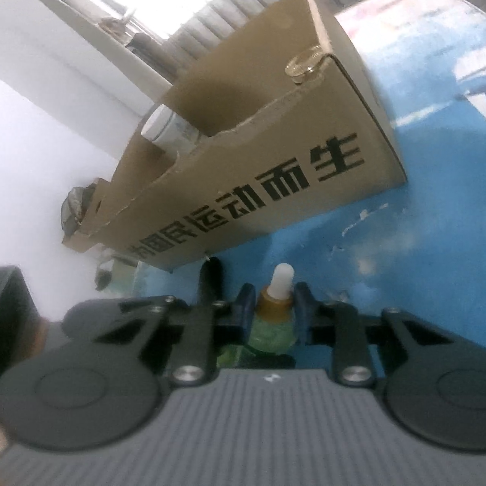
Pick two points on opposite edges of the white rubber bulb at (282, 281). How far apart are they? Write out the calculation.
Actual span ~ 1.8 cm
Opposite edges: (275, 300), (289, 264)
Span in the image = sqrt((289 - 275)**2 + (300 - 264)**2) = 39 px
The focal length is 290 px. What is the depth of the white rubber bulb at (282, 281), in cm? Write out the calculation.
Distance = focal length * actual span / span in the image = 290 * 1.8 / 39 = 13.4 cm
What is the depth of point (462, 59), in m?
0.196
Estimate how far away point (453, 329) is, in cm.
12.9
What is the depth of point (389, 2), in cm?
32.3
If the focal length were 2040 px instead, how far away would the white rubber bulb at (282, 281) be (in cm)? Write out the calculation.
Distance = focal length * actual span / span in the image = 2040 * 1.8 / 39 = 94.2 cm
